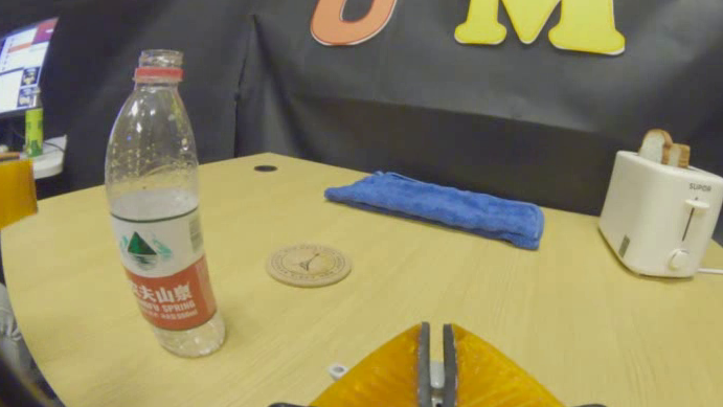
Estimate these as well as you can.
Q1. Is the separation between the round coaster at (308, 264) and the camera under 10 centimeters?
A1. nope

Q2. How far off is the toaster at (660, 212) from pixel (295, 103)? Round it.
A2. roughly 90 centimeters

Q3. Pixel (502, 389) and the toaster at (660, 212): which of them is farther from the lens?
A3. the toaster at (660, 212)

